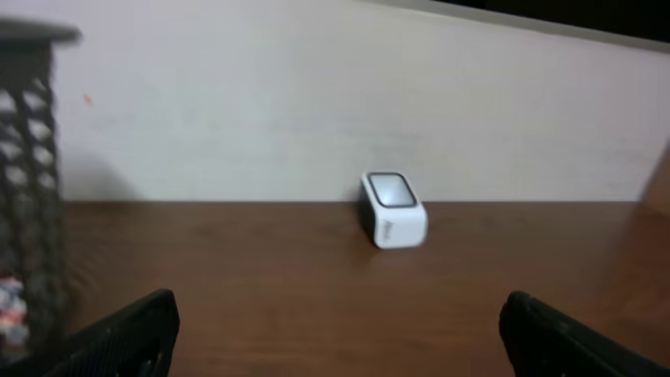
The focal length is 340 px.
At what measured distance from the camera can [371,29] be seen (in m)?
0.562

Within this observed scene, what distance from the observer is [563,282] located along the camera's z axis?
0.531 m

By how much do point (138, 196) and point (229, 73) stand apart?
0.266m

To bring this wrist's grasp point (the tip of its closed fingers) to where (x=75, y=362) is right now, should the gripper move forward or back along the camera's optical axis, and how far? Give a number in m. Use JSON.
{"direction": "back", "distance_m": 0.033}

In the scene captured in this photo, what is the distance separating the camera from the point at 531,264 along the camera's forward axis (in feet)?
1.858

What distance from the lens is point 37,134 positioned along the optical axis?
0.242 metres

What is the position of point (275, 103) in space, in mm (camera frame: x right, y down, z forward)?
(-105, -145, 575)

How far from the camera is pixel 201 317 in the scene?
375 millimetres

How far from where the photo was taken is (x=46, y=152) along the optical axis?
0.257m

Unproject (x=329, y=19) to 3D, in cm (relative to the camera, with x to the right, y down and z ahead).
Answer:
(-1.4, -27.0, 54.0)

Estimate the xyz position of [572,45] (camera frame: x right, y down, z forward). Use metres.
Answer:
(0.464, -0.284, 0.666)

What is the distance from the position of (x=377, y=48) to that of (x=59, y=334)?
1.866ft

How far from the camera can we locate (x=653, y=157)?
0.858 metres

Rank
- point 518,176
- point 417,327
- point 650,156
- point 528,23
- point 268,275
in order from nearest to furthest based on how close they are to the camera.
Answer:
point 417,327, point 268,275, point 528,23, point 518,176, point 650,156

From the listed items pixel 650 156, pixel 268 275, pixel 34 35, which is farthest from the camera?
pixel 650 156

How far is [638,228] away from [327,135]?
0.737 meters

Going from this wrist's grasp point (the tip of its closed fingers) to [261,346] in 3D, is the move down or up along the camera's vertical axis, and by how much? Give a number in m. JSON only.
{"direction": "down", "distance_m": 0.129}

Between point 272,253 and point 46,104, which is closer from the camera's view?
point 46,104

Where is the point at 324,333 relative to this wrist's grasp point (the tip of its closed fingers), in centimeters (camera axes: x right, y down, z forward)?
(-1.4, 12.7, 28.3)

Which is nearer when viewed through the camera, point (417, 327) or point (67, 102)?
point (417, 327)

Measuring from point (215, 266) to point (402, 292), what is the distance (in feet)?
0.834

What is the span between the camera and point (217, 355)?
1.098 feet

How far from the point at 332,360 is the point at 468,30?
1.889ft

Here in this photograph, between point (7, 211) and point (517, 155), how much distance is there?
32.03 inches

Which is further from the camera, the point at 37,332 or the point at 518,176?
the point at 518,176

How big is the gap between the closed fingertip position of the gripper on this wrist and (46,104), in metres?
0.277

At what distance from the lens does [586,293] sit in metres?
0.511
